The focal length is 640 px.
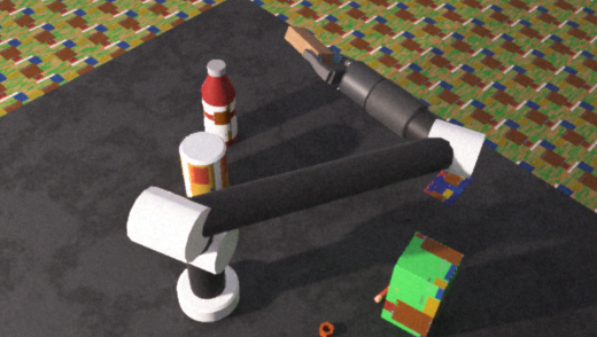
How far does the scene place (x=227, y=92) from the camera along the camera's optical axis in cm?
109.4

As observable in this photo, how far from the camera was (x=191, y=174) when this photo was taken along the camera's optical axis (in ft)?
3.384

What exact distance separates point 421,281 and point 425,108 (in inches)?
10.67

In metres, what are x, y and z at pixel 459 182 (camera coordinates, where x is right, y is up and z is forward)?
(0.290, -0.026, 1.141)

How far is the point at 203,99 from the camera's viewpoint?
1108mm

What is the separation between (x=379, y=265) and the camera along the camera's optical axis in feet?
3.341

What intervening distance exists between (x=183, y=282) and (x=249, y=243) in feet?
0.456

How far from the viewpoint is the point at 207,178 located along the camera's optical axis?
1.032 metres

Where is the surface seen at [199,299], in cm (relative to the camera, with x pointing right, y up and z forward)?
(-14.4, -19.1, 92.6)

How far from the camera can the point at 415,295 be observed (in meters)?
0.870

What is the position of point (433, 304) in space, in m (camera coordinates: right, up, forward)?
(0.183, -0.185, 0.860)

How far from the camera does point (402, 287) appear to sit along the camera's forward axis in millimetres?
874

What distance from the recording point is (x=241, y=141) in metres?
1.192

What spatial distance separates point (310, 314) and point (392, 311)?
0.122m

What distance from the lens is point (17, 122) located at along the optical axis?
1.205 meters

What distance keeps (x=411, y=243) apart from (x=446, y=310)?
162 millimetres

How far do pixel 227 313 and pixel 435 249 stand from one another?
31.9 centimetres
